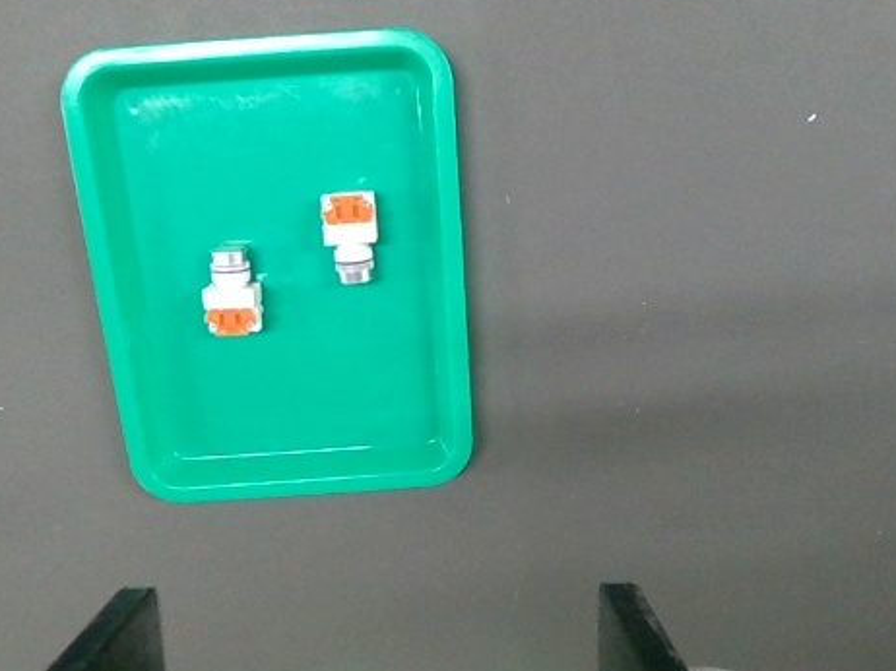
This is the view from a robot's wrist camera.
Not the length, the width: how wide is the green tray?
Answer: Somewhere near 26.3 cm.
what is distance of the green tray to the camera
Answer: Its depth is about 53.4 cm.
